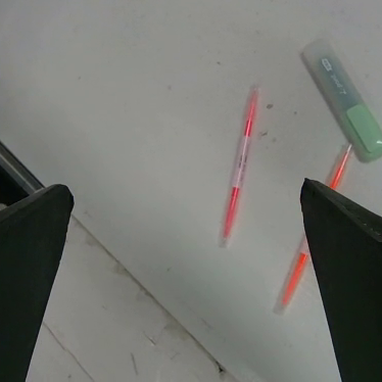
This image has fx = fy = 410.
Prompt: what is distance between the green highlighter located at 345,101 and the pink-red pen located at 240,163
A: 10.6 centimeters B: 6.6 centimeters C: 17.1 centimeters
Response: A

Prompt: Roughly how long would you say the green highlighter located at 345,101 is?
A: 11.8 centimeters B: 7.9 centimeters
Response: A

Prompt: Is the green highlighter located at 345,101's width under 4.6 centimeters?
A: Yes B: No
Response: A

